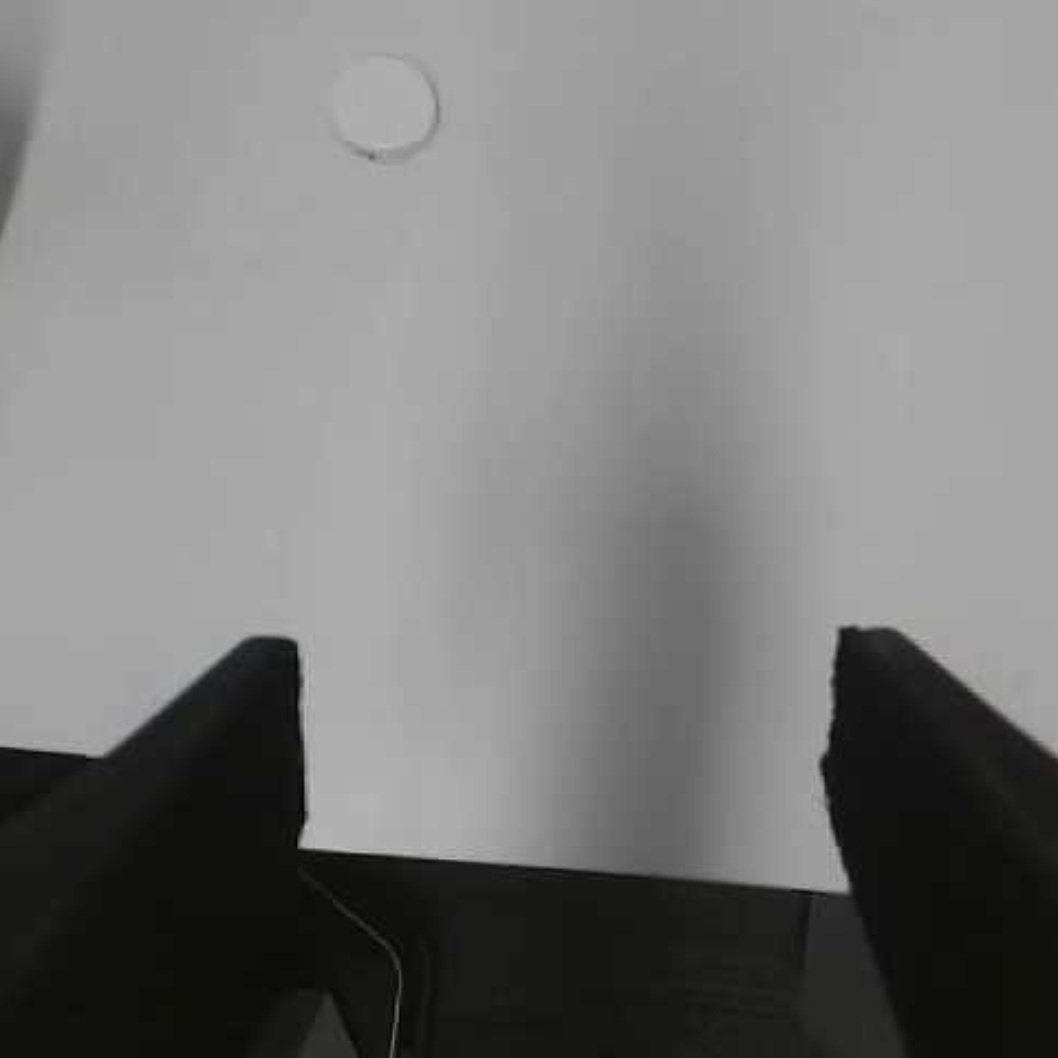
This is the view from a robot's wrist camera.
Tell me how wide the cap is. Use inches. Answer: 1.6
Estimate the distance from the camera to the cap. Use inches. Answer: 16.0
